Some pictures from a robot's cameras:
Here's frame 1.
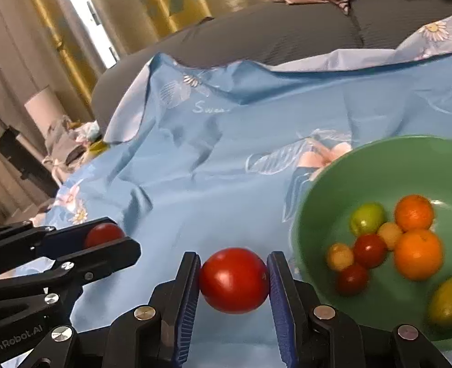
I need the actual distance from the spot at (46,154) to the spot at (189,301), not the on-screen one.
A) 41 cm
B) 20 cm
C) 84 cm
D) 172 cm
D
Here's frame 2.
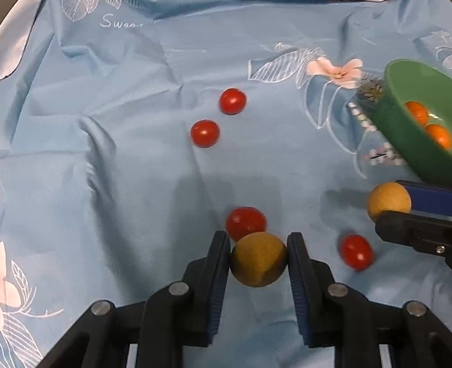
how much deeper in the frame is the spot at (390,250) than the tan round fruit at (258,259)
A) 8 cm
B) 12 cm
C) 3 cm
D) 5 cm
A
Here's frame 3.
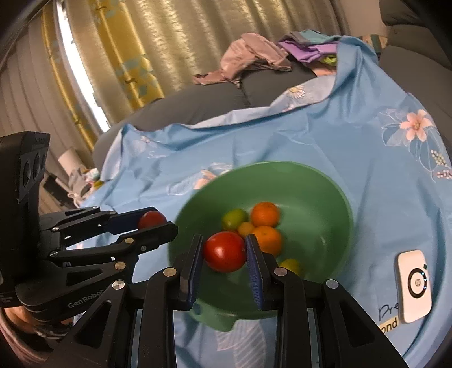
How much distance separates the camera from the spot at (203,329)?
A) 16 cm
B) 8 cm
A
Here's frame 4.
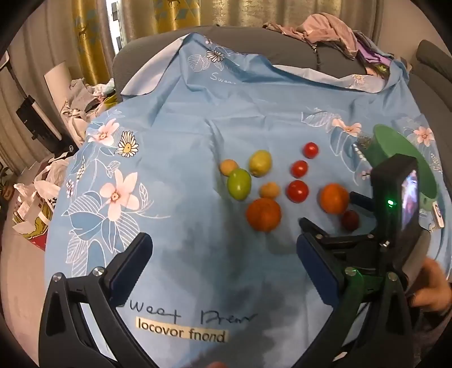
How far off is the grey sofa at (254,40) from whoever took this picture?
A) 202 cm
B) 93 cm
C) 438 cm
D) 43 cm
D
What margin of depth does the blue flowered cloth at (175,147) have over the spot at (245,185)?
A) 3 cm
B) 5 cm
B
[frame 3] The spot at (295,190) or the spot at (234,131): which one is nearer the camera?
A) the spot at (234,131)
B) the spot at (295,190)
B
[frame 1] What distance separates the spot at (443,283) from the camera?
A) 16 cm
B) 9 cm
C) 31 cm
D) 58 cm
A
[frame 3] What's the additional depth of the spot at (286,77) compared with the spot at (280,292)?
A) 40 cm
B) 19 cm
A
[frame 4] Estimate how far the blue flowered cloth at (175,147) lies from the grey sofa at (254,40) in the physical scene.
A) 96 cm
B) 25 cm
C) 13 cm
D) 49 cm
D
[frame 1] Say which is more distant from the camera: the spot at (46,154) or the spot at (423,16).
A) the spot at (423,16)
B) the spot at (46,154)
B
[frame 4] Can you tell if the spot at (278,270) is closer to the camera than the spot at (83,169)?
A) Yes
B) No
A
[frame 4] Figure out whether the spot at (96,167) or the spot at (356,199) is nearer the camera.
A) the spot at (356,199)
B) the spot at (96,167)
A
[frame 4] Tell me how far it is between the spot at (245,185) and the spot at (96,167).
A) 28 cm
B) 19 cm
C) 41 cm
A
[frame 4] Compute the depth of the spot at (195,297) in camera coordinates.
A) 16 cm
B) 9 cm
A
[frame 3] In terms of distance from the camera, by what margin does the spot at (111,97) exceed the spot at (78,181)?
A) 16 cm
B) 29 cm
A
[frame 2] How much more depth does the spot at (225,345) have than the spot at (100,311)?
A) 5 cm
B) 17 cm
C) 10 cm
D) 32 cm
C
